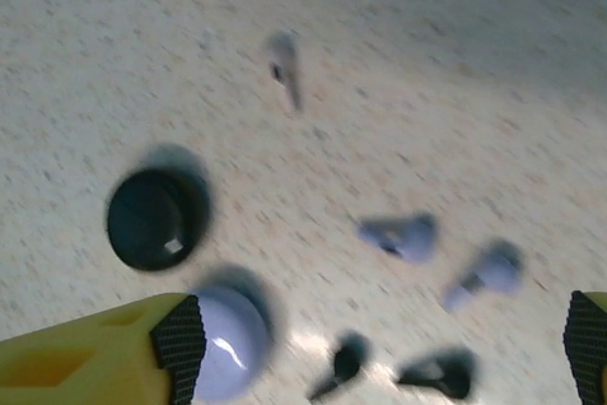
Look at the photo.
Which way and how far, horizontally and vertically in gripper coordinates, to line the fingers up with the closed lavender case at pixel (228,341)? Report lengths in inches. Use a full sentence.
The sideways and vertical offset from the gripper's axis to the closed lavender case at pixel (228,341) is 2.5 in to the left and 3.9 in down.
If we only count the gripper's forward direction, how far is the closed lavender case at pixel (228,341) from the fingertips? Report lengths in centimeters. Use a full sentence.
The remaining forward travel before the fingers are even with the closed lavender case at pixel (228,341) is 8.0 cm.
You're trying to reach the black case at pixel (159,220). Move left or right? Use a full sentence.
To reach the black case at pixel (159,220), the hand has to go left.
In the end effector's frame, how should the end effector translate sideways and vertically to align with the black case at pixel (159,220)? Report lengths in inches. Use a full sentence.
To center the black case at pixel (159,220) on the tool axis, the gripper moves 3.8 in to the left and 2.3 in down.
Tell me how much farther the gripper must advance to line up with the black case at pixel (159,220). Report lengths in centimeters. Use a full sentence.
Measured along the approach axis, the fingertips are short of the black case at pixel (159,220) by 10.9 cm.
